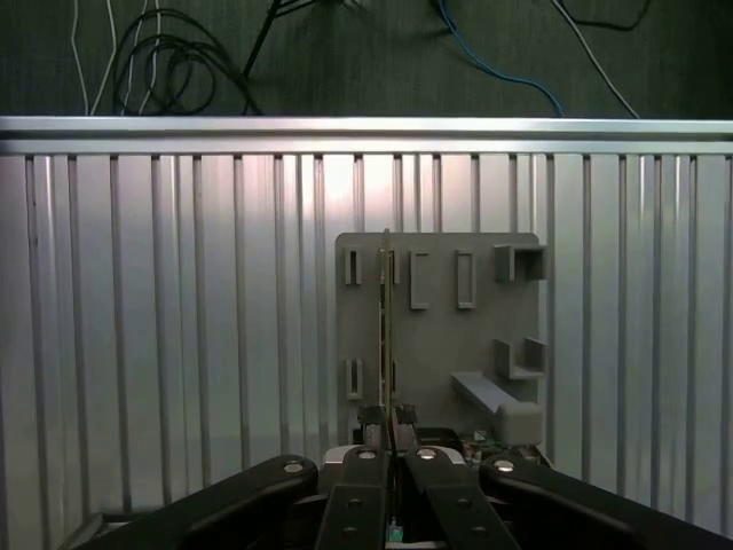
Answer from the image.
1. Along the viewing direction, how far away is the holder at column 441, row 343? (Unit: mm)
453mm
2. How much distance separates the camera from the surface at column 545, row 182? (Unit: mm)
466mm
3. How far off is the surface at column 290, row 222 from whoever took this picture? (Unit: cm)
45.2cm
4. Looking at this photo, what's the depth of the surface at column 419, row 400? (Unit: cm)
45.3cm
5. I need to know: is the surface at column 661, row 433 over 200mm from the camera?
yes
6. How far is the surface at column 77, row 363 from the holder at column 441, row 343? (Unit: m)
0.361m
